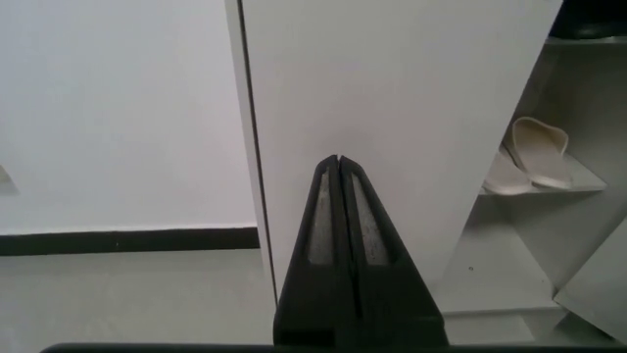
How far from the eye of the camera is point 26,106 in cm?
52.3

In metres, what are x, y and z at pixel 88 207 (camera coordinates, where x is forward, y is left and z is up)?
(0.660, 0.458, -0.053)

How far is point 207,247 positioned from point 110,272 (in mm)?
211

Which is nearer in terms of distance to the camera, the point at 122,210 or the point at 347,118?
the point at 347,118

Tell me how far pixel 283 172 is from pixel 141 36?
1.125ft

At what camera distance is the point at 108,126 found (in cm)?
55.1

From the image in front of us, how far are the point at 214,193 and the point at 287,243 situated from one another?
33.9 cm

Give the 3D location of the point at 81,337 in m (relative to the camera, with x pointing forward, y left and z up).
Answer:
(0.592, 0.424, -0.288)

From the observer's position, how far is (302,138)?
0.278 metres

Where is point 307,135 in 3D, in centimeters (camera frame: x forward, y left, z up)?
(27.7, 0.4, 3.9)

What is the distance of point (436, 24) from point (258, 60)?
130mm

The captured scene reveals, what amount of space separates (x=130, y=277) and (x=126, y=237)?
8.7 cm

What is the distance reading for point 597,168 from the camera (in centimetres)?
44.4

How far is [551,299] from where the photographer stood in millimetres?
515

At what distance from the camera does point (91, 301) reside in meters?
0.656

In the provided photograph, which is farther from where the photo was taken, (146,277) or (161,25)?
(146,277)

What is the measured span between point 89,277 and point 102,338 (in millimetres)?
162

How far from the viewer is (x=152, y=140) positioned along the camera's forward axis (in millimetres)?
571

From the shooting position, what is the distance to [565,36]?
0.285 m

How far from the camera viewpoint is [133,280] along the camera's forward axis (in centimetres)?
68.7

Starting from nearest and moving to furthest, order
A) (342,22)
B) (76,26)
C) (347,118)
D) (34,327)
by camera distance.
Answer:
(342,22) → (347,118) → (76,26) → (34,327)

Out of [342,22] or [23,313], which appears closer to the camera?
[342,22]

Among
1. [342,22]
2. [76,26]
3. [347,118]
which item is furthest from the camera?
[76,26]
